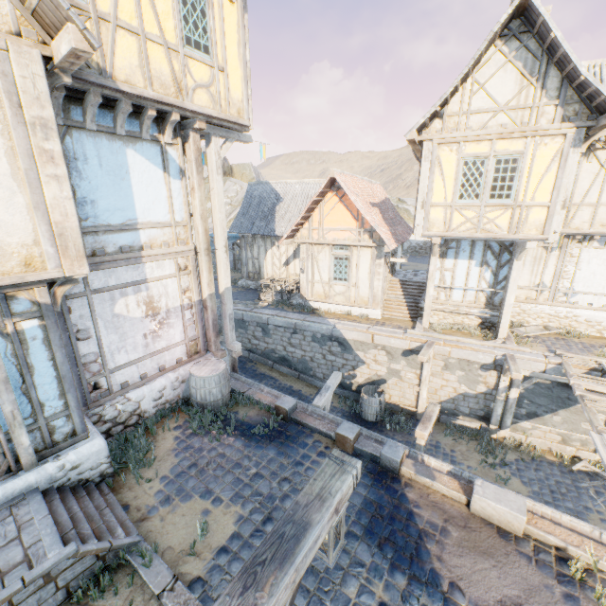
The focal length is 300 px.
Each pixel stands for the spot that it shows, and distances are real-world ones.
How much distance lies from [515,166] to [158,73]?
9647mm

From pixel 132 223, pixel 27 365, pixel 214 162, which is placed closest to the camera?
pixel 27 365

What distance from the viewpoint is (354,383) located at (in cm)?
1343

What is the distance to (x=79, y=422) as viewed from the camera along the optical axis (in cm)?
539

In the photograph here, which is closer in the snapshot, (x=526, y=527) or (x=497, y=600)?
(x=497, y=600)

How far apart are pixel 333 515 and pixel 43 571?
13.6 ft

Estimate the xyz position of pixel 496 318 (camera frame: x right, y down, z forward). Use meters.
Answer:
(7.82, 0.63, 12.24)

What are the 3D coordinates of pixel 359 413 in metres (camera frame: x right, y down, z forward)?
(2.36, 4.63, 12.71)

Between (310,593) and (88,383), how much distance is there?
217 inches

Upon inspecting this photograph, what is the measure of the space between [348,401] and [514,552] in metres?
8.62

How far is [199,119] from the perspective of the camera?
682 centimetres

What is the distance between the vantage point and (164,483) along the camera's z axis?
5.79 m

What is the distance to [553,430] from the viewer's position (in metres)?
10.6

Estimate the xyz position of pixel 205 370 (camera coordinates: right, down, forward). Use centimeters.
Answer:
(-243, 170, 760)

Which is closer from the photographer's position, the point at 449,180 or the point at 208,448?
the point at 208,448

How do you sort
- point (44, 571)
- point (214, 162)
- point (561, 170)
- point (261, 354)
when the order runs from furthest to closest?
1. point (261, 354)
2. point (561, 170)
3. point (214, 162)
4. point (44, 571)

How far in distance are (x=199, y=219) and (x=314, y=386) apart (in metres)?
9.48

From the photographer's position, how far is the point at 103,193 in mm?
5914

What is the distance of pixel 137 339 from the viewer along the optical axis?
698cm

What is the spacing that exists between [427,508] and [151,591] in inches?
174

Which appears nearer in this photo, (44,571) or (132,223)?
(44,571)

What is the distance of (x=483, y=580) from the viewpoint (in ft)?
14.0

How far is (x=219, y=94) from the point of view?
22.7 feet
